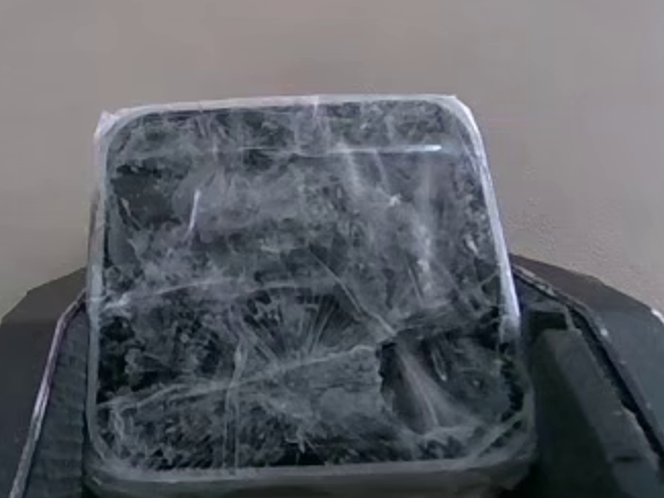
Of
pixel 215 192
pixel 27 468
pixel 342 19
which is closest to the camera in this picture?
pixel 27 468

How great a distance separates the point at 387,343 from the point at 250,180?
0.02m

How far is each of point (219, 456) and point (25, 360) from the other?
0.02m

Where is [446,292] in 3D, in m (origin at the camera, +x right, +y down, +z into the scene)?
(0.011, 0.004, 0.078)

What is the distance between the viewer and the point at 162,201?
0.08 meters

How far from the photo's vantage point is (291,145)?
3.35 inches

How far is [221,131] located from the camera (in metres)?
0.09

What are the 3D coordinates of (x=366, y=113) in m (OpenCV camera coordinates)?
(0.004, -0.015, 0.088)

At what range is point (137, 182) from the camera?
0.08 metres

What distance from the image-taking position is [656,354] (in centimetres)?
7.1

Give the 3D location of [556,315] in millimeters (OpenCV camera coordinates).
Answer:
(20, 6, 77)

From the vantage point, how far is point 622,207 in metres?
0.12

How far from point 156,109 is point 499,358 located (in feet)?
0.14

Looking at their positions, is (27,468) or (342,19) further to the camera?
(342,19)

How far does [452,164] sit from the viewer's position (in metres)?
0.09

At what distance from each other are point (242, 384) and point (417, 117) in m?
0.04

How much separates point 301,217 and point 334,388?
0.02 meters

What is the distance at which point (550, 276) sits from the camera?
0.278ft

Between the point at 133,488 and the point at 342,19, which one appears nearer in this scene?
the point at 133,488

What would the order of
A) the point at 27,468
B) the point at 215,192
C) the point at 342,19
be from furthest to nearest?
the point at 342,19, the point at 215,192, the point at 27,468

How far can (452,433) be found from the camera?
0.07 metres

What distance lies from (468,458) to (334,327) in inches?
0.63
